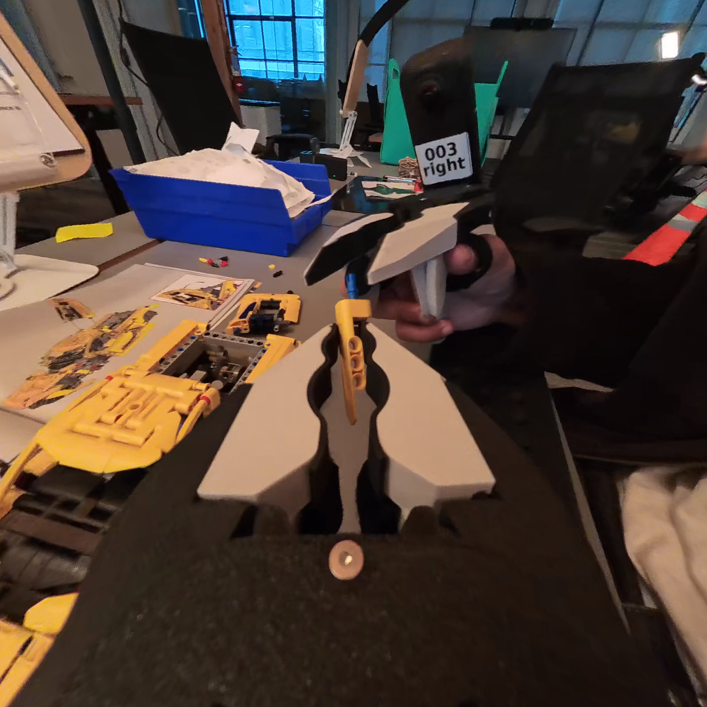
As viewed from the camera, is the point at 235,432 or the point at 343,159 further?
the point at 343,159

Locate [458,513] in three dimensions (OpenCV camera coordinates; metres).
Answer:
(0.021, 0.033, 0.060)

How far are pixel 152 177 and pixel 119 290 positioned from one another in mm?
187

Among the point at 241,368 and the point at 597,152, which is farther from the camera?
the point at 597,152

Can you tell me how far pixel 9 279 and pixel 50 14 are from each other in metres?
4.67

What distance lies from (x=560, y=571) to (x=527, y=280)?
0.863ft

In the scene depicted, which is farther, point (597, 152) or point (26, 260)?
point (597, 152)

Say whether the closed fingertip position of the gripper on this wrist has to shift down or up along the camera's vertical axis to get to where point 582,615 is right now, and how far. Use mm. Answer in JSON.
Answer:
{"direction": "down", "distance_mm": 56}

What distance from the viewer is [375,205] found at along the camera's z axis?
2.453 ft

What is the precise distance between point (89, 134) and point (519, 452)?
263.4cm

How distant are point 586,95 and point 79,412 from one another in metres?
1.43

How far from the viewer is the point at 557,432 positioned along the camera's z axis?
0.700 ft

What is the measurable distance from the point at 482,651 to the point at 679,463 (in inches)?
10.34

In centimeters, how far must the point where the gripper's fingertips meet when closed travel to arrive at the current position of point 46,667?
13.3

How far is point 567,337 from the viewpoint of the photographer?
0.28m

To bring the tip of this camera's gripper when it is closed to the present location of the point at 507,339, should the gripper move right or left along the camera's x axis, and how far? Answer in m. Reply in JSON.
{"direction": "right", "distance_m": 0.164}

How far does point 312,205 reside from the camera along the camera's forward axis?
536 mm

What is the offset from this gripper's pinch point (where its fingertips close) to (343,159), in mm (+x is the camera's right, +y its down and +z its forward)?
(-31, -585, 766)

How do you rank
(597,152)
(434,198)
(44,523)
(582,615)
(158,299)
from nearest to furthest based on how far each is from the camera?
(582,615) < (44,523) < (434,198) < (158,299) < (597,152)

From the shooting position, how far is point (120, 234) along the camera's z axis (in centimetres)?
52.7

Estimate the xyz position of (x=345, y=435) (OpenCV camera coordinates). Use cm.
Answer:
(-0.7, 6.5, 23.6)

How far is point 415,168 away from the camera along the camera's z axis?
3.538 feet

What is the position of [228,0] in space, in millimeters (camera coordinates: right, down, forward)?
(-2048, -5766, 4845)

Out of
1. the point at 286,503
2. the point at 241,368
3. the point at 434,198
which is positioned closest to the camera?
the point at 286,503

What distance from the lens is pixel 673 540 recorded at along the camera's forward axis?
183 millimetres

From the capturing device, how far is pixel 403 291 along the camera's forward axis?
0.23 metres

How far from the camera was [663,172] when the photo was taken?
251.0 centimetres
